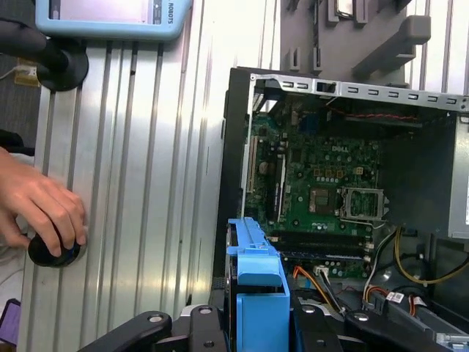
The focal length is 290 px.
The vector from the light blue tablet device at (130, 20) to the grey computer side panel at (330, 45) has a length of 31.5 centimeters.
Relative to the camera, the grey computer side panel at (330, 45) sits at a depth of 47.0 centimeters.
